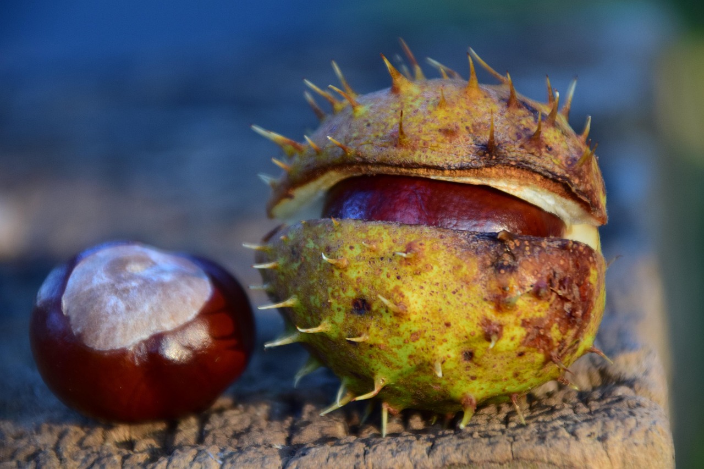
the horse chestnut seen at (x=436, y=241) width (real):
5.5 centimeters
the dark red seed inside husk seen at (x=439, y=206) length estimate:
3.5 centimeters
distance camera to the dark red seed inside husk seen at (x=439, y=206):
14.5 centimeters
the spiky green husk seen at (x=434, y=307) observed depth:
13.6 centimeters
